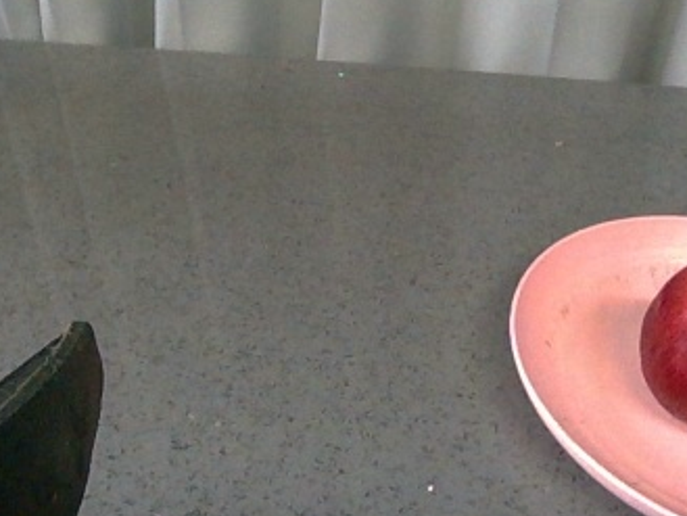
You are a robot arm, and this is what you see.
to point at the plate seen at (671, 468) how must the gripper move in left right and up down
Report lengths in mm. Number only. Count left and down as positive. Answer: [-134, 226]
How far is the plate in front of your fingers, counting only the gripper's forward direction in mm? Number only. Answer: 179
